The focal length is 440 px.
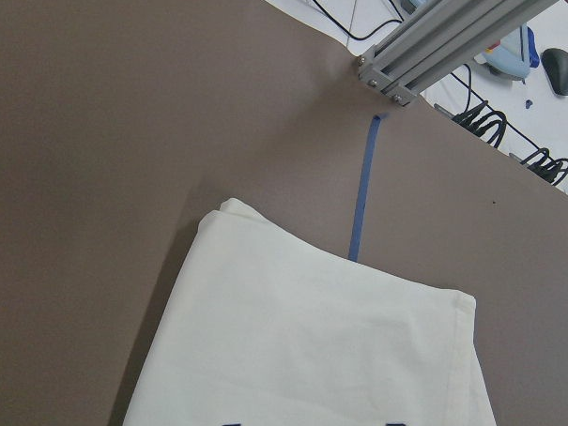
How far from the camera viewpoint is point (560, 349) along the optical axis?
0.504 m

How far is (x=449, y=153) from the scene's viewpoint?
0.501m

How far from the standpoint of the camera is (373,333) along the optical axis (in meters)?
0.377

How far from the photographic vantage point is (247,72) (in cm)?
38.6

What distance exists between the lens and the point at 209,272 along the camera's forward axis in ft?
1.037

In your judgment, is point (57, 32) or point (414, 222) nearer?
point (57, 32)

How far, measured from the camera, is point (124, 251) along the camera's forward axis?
0.292 metres

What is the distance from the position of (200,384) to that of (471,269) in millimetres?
314

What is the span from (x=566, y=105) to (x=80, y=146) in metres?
0.932

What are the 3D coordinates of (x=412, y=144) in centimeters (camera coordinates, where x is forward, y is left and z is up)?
(47.3, -13.9, 7.4)

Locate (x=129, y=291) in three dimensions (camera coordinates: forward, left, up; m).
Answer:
(0.287, 0.102, -0.052)

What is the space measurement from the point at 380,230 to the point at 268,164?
12.7cm

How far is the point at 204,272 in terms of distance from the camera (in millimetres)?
314

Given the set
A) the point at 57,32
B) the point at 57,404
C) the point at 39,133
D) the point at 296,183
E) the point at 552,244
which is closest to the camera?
the point at 57,404

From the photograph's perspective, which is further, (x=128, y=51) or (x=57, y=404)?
(x=128, y=51)

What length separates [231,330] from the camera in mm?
314

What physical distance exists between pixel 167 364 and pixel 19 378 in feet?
0.274

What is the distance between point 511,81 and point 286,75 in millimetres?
573

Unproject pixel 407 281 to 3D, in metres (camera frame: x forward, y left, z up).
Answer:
(0.414, -0.117, -0.065)

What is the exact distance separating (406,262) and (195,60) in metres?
0.266

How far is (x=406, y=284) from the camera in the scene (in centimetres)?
41.3

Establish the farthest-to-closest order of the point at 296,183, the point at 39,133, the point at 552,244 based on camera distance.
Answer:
the point at 552,244 > the point at 296,183 > the point at 39,133

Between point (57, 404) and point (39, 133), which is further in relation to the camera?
point (39, 133)
